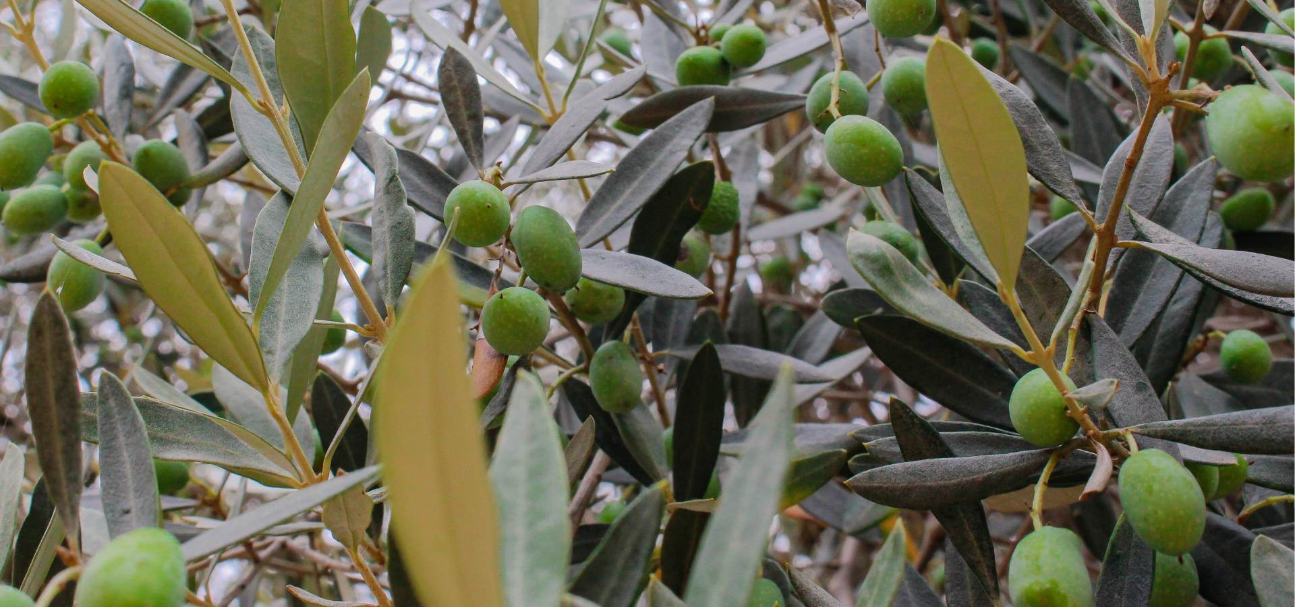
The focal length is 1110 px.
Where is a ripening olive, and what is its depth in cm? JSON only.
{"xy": [1162, 501], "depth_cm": 23.0}
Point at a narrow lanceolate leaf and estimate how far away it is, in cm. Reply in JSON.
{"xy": [54, 405], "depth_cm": 22.3}
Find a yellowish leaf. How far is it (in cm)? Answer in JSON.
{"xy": [981, 156], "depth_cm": 22.5}
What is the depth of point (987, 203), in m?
0.228
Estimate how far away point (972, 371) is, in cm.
31.9
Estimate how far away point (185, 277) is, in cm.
23.3
